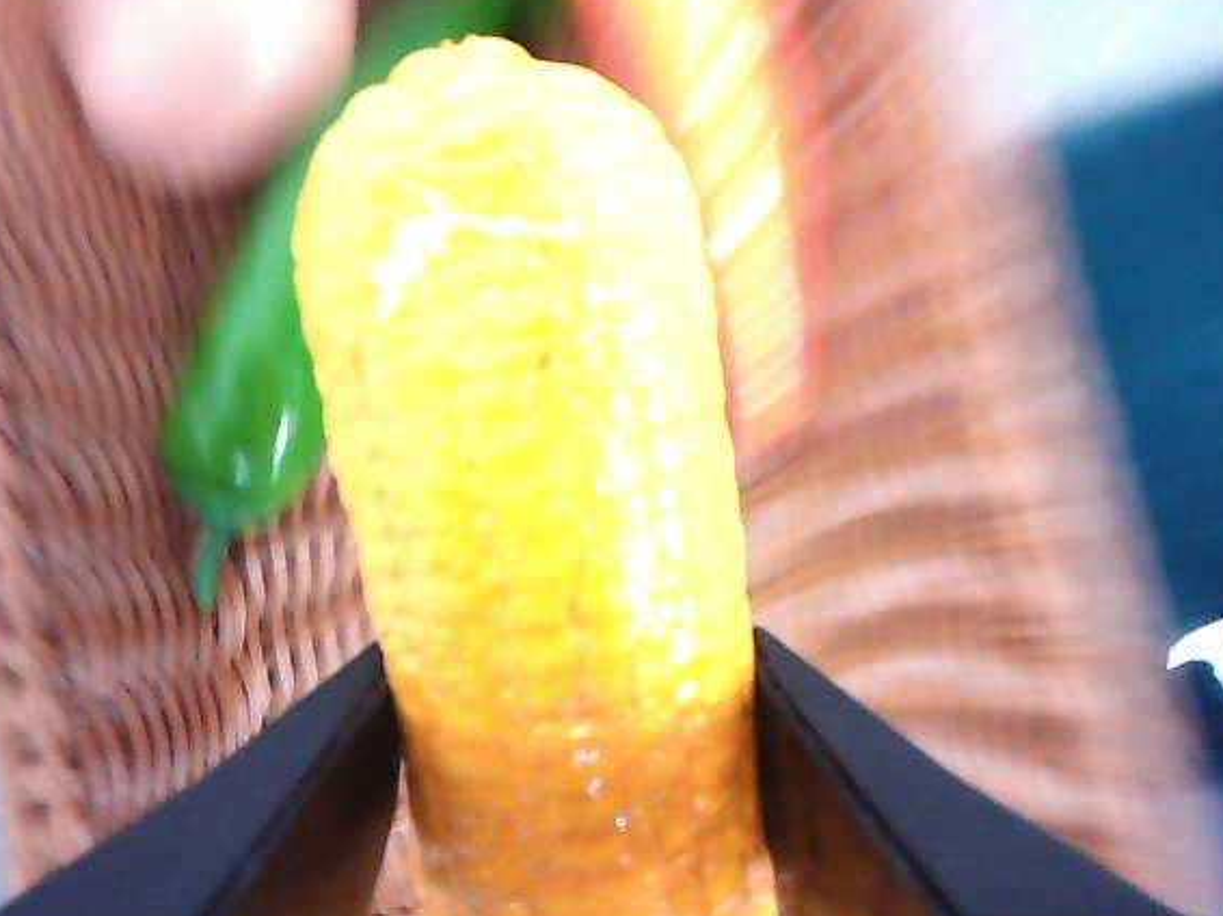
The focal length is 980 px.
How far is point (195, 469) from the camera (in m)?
0.197
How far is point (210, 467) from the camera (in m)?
0.196
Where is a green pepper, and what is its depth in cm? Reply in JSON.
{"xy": [256, 392], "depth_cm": 19.6}
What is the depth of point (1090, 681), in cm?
18.5
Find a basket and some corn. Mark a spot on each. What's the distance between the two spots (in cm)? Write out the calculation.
Basket: pixel (44, 554), depth: about 17.4 cm
Corn: pixel (530, 530), depth: about 8.9 cm
Difference across the image: about 9.1 cm
Depth difference = 17.4 - 8.9 = 8.5 cm
Distance = sqrt(difference across the image^2 + depth difference^2) = sqrt(9.1^2 + 8.5^2) = 12.5 cm
